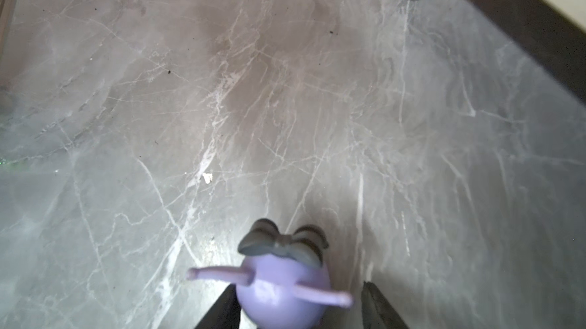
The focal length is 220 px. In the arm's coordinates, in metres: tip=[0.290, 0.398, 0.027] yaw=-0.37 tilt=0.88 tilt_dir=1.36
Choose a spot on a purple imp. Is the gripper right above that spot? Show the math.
Purple imp: pixel (282, 301)
Where the gripper would land: (298, 294)
Error right in the image: about -0.001 m
Error up in the image: about 0.000 m
Image right, in the arm's axes = (cos(yaw), sin(yaw)) = (cos(-0.37), sin(-0.37)) = (0.932, -0.362)
Image up, in the arm's axes = (-sin(yaw), cos(yaw)) = (0.362, 0.932)
Move = error right * image right + error up * image up = -0.001 * (0.932, -0.362) + 0.000 * (0.362, 0.932) = (-0.001, 0.000) m
Target = tip + move = (0.290, 0.398) + (-0.001, 0.000) = (0.289, 0.398) m
Distance to move = sqrt((-0.001)^2 + 0.000^2) = 0.001 m
Lined up (within 0.02 m)? 0.001 < 0.02, so yes
